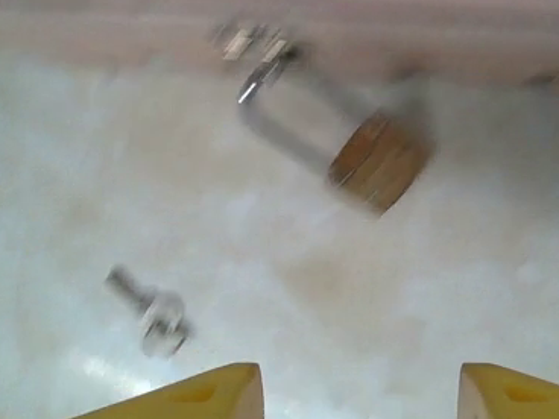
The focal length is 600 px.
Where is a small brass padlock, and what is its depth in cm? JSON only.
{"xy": [382, 160], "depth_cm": 20.4}
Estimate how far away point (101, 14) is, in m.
0.151
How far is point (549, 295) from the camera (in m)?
0.216
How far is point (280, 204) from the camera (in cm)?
22.8
